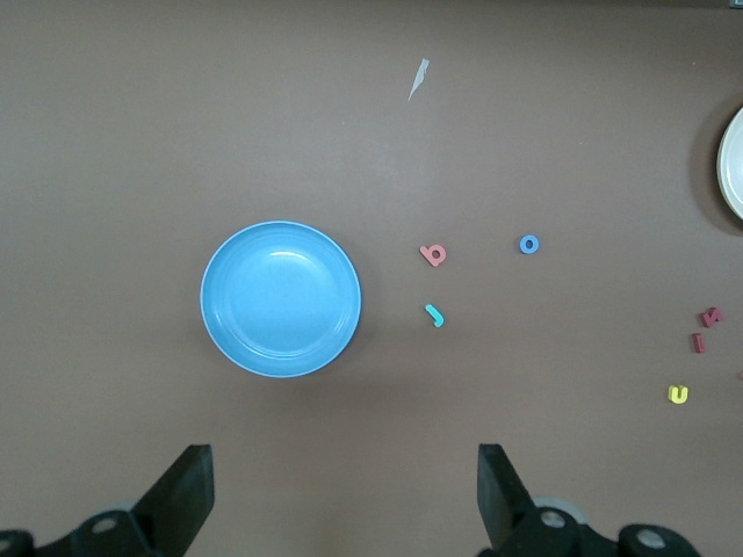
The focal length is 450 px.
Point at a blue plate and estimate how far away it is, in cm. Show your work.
Pixel: (280, 284)
Edge pixels: (201, 299), (360, 299)
Size in pixels = 360 - 201 = 159 px
Physical size ~ 19.7 cm
Distance = focal length * physical size / size in pixels = 450 * 19.7 / 159 = 55.8 cm
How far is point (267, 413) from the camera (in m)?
0.603
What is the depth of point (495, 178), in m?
0.584
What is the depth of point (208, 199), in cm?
56.7
